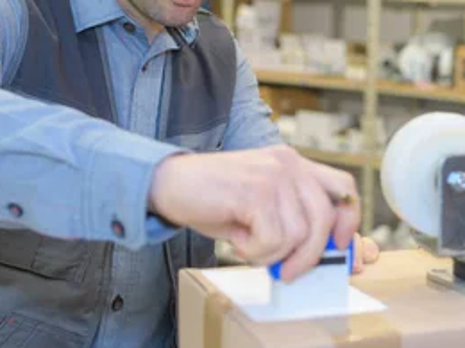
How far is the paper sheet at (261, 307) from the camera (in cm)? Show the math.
Edges: (202, 271), (386, 308)
Actual span ≈ 18.0 cm
Apparent span = √((386 − 202)² + (308 − 271)²) = 188 px
Focal length ≈ 1030 px
Depth = focal length × actual span / apparent span = 1030 × 18.0 / 188 = 98.6 cm
